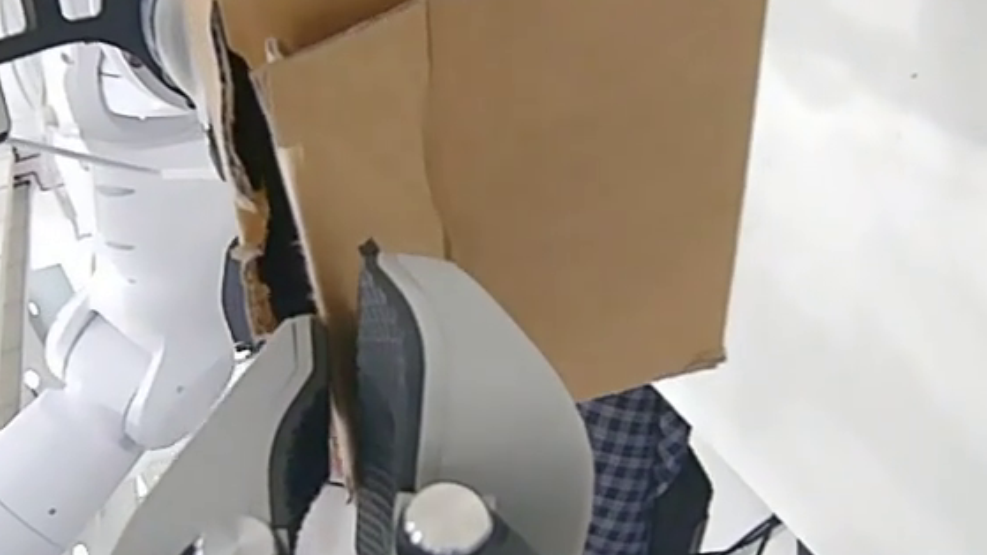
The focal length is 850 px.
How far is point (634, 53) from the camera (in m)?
0.127
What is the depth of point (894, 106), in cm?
23.6
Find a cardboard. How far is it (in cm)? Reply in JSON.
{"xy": [521, 96], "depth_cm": 12.7}
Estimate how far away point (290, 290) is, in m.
0.156
